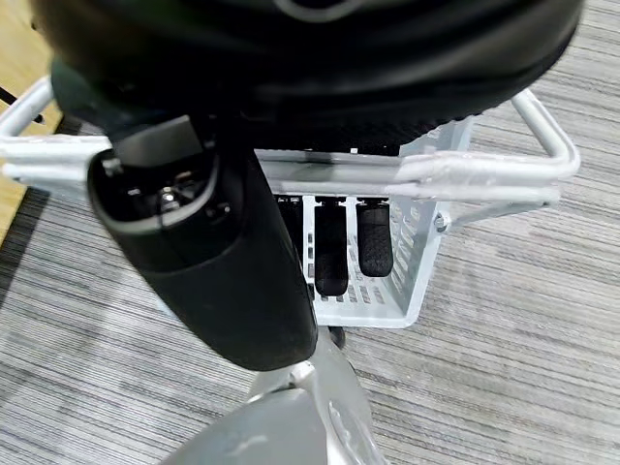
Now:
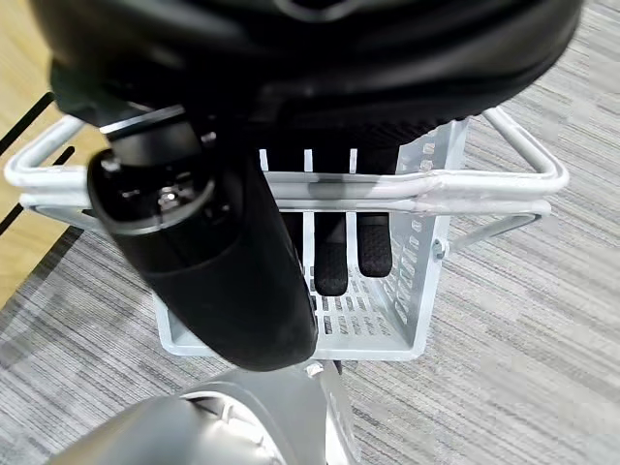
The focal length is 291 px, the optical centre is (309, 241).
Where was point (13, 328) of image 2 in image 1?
out of view
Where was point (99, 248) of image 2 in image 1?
[43, 273]
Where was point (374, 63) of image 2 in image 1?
on the gripper
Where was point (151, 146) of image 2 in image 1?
on the gripper
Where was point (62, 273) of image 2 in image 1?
[13, 310]
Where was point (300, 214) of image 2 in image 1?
moved
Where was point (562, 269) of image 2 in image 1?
hidden
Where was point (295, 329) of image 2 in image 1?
on the gripper
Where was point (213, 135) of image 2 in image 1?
on the gripper
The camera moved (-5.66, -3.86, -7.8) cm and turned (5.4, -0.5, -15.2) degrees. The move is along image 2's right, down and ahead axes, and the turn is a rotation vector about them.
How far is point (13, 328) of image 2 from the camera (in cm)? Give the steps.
In image 1: out of view, so can't triangulate
Depth ~ 60.8 cm
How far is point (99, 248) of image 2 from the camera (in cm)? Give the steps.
In image 1: (43, 273)
Lens distortion: small
Corrected for the turn = (43, 273) rotated by (-5.4, 0.5, 15.2) degrees = (44, 230)
Disparity in x = 44 - 99 = -55 px
Pixels from centre = 44 - 309 = -265 px
Depth = (focal length * move right - pixels from centre * move ahead) / disparity = (291 * (-5.66) - (-265) * (-7.8)) / (-55) = (-1647.06 - 2067) / (-55) = -3714.06 / (-55) = 67.5 cm
